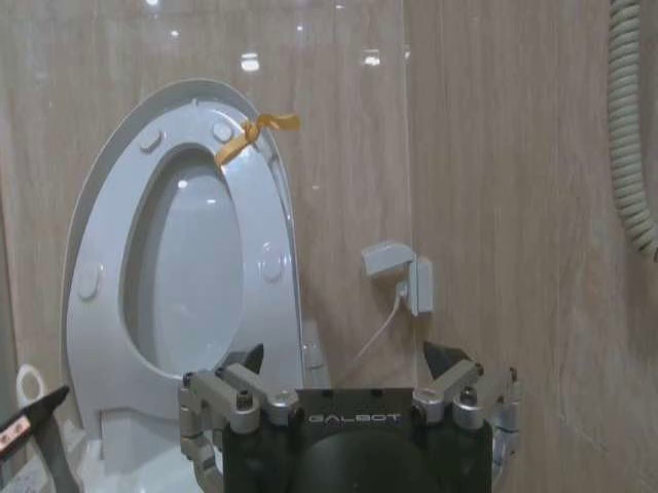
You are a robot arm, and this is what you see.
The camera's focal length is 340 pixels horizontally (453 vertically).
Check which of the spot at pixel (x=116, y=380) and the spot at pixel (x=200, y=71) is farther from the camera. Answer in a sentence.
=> Comparing the spot at pixel (x=116, y=380) with the spot at pixel (x=200, y=71), the object at greater depth is the spot at pixel (x=200, y=71).
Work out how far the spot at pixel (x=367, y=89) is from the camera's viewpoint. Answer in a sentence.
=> Looking through the camera, the spot at pixel (x=367, y=89) is about 85.5 cm away.
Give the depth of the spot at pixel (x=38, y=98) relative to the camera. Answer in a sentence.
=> Looking through the camera, the spot at pixel (x=38, y=98) is about 82.6 cm away.
